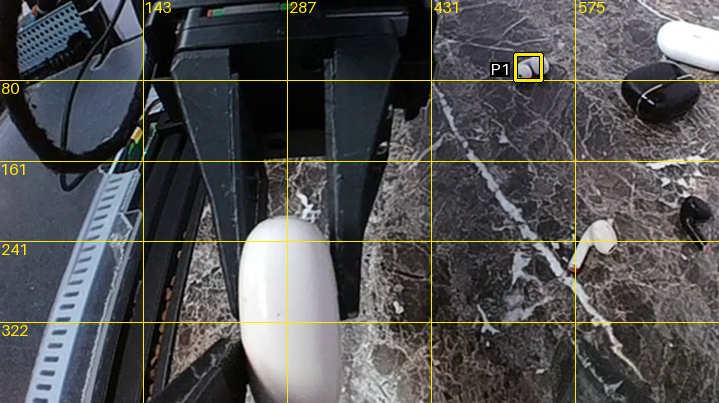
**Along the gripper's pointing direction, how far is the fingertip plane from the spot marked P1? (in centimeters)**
26

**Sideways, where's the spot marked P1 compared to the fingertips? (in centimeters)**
10 right

